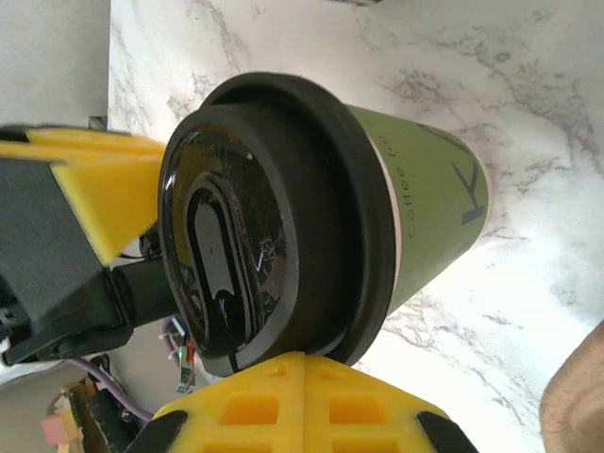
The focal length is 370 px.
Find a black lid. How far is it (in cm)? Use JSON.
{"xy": [277, 226], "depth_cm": 8.4}
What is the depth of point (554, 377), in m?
0.108
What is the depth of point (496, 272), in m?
0.167
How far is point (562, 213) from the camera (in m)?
0.145
